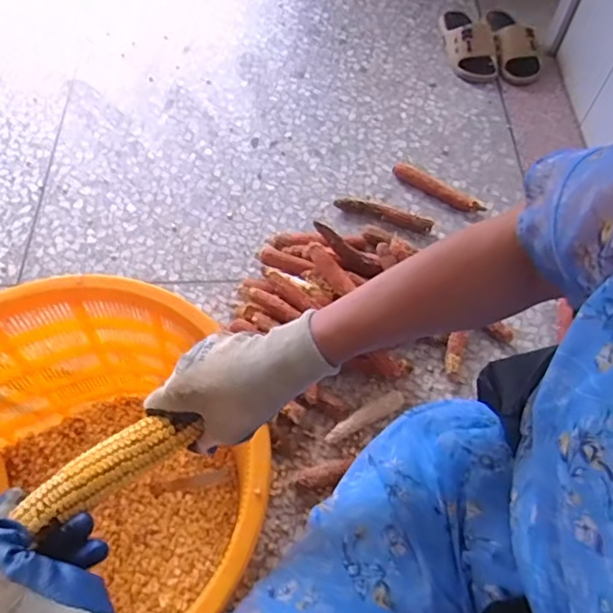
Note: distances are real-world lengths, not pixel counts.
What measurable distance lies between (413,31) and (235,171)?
678 mm

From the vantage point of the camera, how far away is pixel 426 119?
4.325 ft

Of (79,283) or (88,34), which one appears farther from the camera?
(88,34)

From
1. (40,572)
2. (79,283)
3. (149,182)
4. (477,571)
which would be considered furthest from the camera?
(149,182)

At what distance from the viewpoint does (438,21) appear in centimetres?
149.2

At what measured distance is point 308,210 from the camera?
3.886 ft

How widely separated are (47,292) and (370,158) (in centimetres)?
79.7

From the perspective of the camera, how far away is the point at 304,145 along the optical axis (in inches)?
50.31

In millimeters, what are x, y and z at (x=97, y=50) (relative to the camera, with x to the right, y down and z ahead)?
(-550, -674, 1457)

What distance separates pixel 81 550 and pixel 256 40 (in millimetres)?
1390

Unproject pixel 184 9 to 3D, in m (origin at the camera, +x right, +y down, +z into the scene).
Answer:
(-0.339, -0.827, 1.539)

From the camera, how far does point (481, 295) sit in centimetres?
39.9

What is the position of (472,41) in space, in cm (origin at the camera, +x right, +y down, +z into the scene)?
(41.2, -65.8, 137.4)

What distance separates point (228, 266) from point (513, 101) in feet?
2.68

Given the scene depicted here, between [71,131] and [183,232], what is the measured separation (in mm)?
417

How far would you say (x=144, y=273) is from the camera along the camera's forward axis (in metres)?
1.10

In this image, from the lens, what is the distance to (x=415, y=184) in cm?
119.7

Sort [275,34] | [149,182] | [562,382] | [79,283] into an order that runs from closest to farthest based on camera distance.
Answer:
1. [562,382]
2. [79,283]
3. [149,182]
4. [275,34]

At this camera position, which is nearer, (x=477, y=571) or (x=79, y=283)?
(x=477, y=571)

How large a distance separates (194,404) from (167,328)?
33.1cm

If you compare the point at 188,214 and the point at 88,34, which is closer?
the point at 188,214

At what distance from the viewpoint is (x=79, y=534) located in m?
0.37

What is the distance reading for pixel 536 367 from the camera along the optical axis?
500 millimetres
